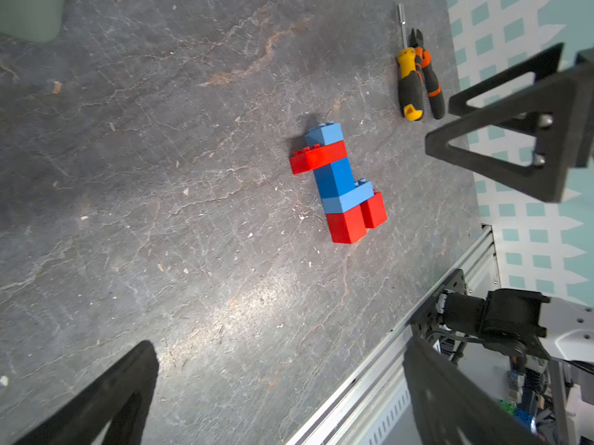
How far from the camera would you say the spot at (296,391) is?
0.295 m
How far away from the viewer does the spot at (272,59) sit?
0.281 m
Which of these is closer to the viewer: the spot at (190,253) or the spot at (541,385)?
the spot at (190,253)
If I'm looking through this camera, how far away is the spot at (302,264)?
0.304 m
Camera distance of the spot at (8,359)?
0.150 m
